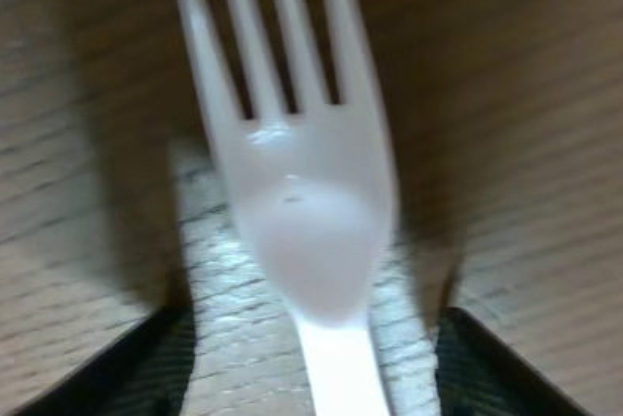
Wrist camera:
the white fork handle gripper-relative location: 1 cm to the right, then 2 cm down, then 1 cm forward
